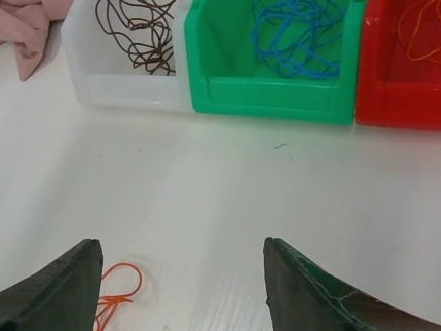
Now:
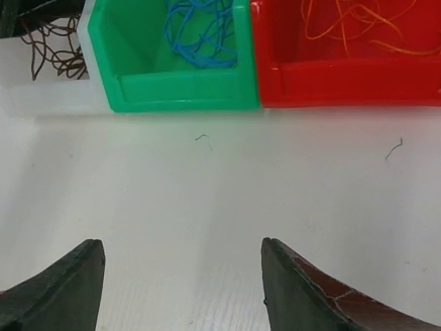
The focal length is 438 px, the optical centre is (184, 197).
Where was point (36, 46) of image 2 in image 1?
[115, 37]
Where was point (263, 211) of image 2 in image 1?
[345, 228]
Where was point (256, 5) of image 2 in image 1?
[370, 20]
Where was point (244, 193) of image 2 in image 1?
[325, 207]
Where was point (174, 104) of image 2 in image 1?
[260, 110]
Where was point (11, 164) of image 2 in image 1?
[76, 152]
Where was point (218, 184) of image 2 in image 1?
[297, 195]
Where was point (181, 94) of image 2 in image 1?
[270, 101]
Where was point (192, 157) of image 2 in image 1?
[270, 166]
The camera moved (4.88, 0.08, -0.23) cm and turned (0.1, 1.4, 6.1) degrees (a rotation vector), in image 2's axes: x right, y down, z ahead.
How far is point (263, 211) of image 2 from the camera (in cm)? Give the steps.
In image 1: (345, 228)
Lens distortion: small
Corrected for the turn = (345, 228) rotated by (-0.1, -1.4, -6.1) degrees = (335, 212)
Disparity in x = 335 - 263 = 72 px
Pixels from centre = 335 - 184 = 151 px
Depth = (focal length * move right - pixels from centre * move ahead) / disparity = (438 * 4.88 - 151 * (-0.23)) / 72 = (2137.44 - (-34.73)) / 72 = 2172.17 / 72 = 30.2 cm
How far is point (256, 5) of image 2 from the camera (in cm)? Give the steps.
In image 1: (370, 20)
Lens distortion: small
Corrected for the turn = (370, 20) rotated by (-0.1, -1.4, -6.1) degrees = (338, 5)
Disparity in x = 338 - 256 = 82 px
Pixels from centre = 338 - 184 = 154 px
Depth = (focal length * move right - pixels from centre * move ahead) / disparity = (438 * 4.88 - 154 * (-0.23)) / 82 = (2137.44 - (-35.42)) / 82 = 2172.86 / 82 = 26.5 cm
